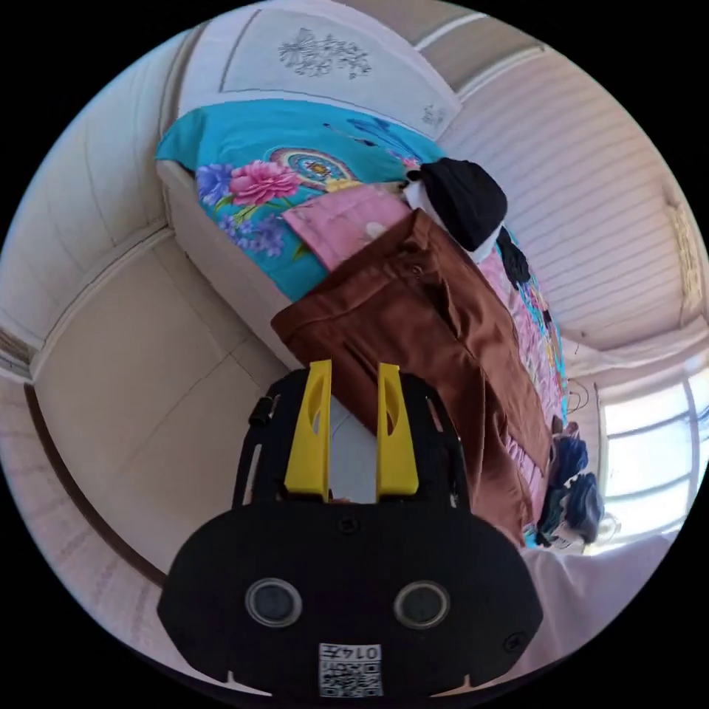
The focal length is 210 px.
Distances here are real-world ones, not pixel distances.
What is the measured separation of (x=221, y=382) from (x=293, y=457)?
0.771m

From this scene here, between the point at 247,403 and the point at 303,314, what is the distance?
596 mm

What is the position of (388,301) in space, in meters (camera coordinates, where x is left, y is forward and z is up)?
(-0.049, 0.306, 0.092)

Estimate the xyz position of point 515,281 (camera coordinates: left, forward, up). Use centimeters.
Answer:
(-77.0, 79.0, 39.4)

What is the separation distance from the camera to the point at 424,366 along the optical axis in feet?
1.067

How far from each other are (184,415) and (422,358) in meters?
0.793

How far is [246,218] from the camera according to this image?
26.8cm

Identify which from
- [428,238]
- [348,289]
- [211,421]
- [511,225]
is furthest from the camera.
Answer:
[511,225]

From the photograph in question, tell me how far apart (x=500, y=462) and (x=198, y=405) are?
921 millimetres

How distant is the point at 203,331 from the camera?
2.195ft

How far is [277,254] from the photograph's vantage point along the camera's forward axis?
293mm

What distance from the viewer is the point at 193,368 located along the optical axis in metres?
0.628

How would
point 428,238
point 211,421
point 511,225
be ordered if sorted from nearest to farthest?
1. point 428,238
2. point 211,421
3. point 511,225

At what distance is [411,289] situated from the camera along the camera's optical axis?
12.47 inches

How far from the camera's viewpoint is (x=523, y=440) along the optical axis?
1.576 feet

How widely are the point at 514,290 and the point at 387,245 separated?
2.581 ft

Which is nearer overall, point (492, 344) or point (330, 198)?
point (330, 198)

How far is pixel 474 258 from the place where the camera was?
0.436 metres

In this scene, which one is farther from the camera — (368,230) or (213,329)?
(213,329)

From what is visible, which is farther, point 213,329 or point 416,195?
point 213,329

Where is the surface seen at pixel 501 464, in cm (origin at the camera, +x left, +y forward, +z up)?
(-31.3, 35.3, -22.1)

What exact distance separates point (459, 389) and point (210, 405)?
0.779 meters

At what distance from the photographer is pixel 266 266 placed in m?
0.299
